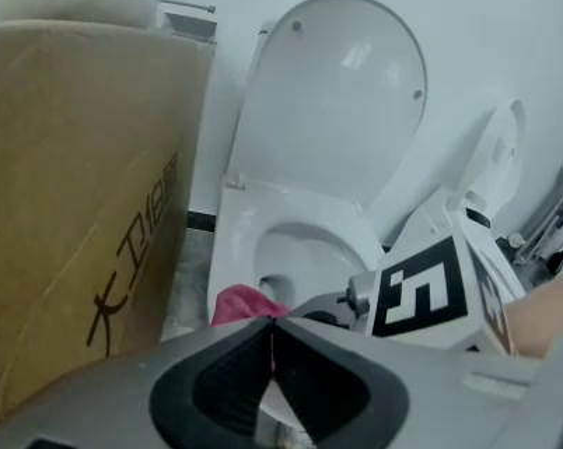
What's the straight distance from the cloth located at (241, 304) over to the spot at pixel (191, 328)?
Options: 68 mm | 502 mm | 258 mm | 132 mm
Answer: 502 mm
how far between the spot at pixel (230, 56) and the spot at pixel (220, 171)
Options: 177 mm | 87 mm | 359 mm
Answer: 359 mm
Is the cloth located at (241, 304) farther from the camera than the spot at pixel (259, 86)?
Options: Yes | No
Answer: No
What depth does the camera see the spot at pixel (307, 88) at?
Options: 329 mm | 689 mm | 75 mm | 157 mm
Answer: 329 mm
Roughly how far is the spot at pixel (307, 88) from the spot at pixel (259, 86) in the actual scene?
Options: 407 mm | 142 mm | 240 mm | 84 mm
Answer: 84 mm
